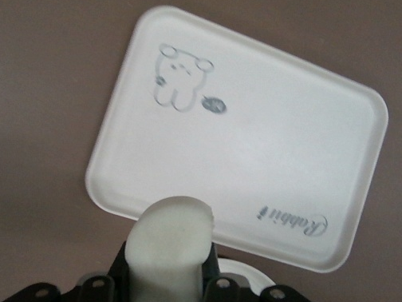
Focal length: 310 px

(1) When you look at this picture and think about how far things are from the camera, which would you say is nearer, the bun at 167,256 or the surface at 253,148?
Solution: The bun at 167,256.
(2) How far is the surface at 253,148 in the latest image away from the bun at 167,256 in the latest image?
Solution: 23 cm.
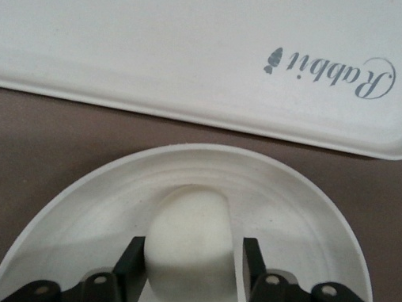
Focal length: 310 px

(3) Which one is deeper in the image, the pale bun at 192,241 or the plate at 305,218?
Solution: The plate.
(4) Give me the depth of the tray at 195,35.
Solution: 17 cm.
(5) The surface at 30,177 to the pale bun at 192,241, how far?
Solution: 9 cm.
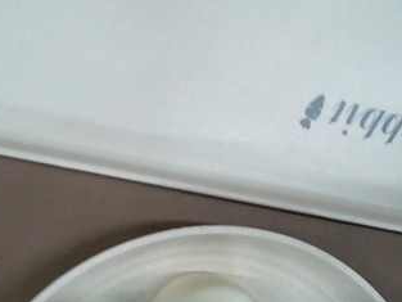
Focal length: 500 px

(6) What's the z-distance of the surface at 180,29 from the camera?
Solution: 21 cm.
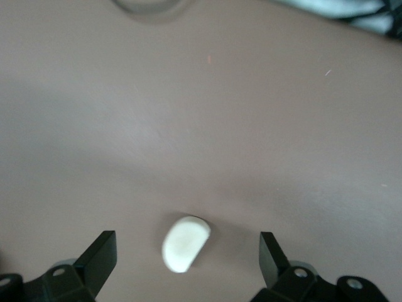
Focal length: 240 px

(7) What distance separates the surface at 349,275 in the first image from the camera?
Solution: 37 cm.
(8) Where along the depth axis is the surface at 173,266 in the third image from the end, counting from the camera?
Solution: 14 cm.
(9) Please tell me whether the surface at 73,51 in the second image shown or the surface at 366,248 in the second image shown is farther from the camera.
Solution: The surface at 366,248 in the second image shown.
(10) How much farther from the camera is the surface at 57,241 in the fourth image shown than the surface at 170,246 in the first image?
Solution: 18 cm.
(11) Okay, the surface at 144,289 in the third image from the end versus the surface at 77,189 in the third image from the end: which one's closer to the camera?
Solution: The surface at 77,189 in the third image from the end.
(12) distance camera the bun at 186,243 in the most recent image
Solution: 28 cm.
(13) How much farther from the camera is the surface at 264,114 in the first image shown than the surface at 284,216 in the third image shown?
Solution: 12 cm.
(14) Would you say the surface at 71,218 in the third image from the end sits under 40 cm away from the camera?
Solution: Yes.
